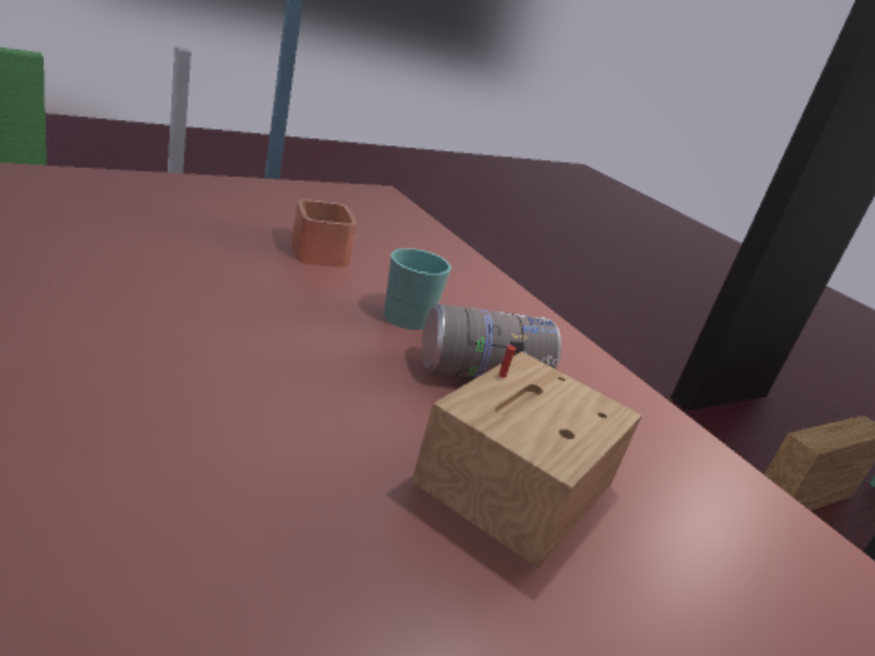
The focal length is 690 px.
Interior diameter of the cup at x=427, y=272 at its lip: 0.058 m
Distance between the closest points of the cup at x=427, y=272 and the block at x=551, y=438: 0.153 m
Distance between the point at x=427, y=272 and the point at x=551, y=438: 0.321 m
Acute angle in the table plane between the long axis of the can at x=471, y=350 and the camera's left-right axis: 10 degrees
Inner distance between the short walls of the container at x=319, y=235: 0.064 m
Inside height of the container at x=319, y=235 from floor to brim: 0.049 m
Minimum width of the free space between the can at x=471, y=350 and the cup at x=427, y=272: 0.038 m
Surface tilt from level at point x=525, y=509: 90 degrees
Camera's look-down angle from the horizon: 26 degrees
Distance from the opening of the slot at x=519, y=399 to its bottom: 0.006 m
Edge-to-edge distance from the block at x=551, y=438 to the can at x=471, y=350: 0.042 m
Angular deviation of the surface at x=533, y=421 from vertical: 90 degrees
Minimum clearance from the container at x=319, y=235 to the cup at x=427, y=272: 0.099 m
